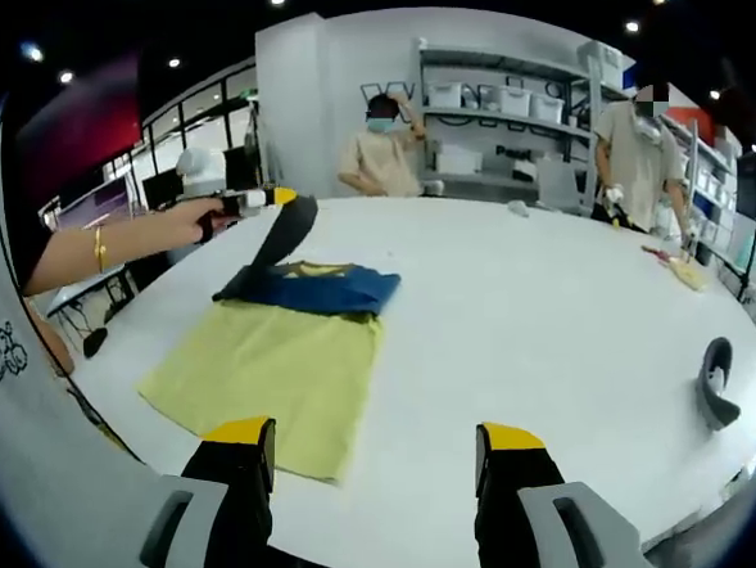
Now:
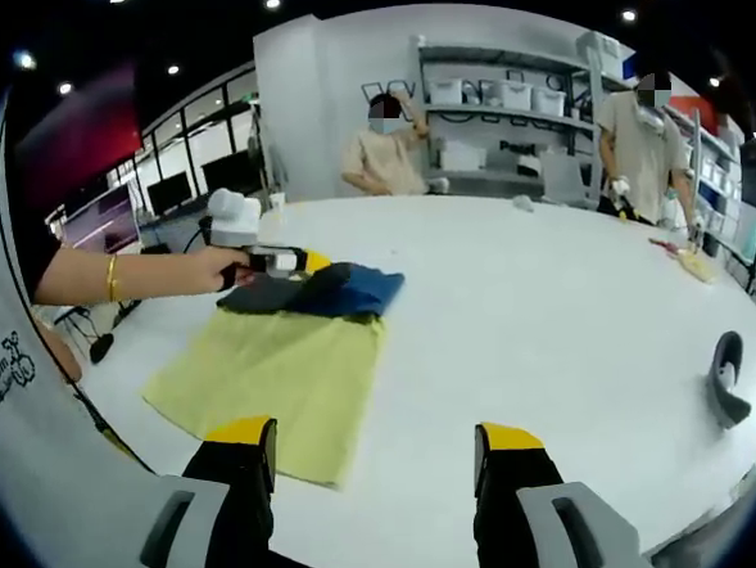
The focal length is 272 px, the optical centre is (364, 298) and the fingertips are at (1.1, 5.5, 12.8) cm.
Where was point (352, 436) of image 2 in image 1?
[351, 433]
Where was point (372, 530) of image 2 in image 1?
[372, 525]
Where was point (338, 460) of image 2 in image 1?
[338, 456]
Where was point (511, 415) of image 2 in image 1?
[510, 416]
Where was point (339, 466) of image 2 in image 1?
[339, 461]
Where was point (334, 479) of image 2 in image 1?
[333, 475]
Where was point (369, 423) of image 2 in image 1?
[367, 422]
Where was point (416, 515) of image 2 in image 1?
[415, 511]
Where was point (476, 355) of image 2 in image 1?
[472, 357]
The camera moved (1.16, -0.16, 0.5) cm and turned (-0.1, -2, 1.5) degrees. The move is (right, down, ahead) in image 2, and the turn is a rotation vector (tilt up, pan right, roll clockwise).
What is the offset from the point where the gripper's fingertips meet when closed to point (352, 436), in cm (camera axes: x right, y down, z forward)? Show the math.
Same point in image 1: (351, 433)
Lens distortion: small
Corrected for the turn = (351, 433) rotated by (0.1, 2, -1.5) degrees = (364, 432)
Shift in x = 364 - 352 = 12 px
Pixels from centre = 364 - 364 = 0 px
Depth = (focal length * move right - pixels from centre * move ahead) / shift = (272 * 1.16 - 0 * 0.5) / 12 = (315.52 - 0) / 12 = 315.52 / 12 = 26.3 cm
Right of the camera ≈ -1.3 cm
Down from the camera ≈ 14.7 cm
From the fingertips = (right, down, depth) - fingertips = (-1.3, 14.7, 26.3) - (1.1, 5.5, 12.8) = (-2.4, 9.2, 13.5) cm
Is that point where the fingertips would close? no
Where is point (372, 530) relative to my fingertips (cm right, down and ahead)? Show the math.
Same point in image 1: (372, 525)
Lens distortion: too large to triangulate
Depth by eye ≈ 17.7 cm
Right of the camera ≈ 0.8 cm
Down from the camera ≈ 20.6 cm
From the fingertips = (right, down, depth) - fingertips = (0.8, 20.6, 17.7) - (1.1, 5.5, 12.8) = (-0.3, 15.1, 4.9) cm
Is that point where the fingertips would close? no
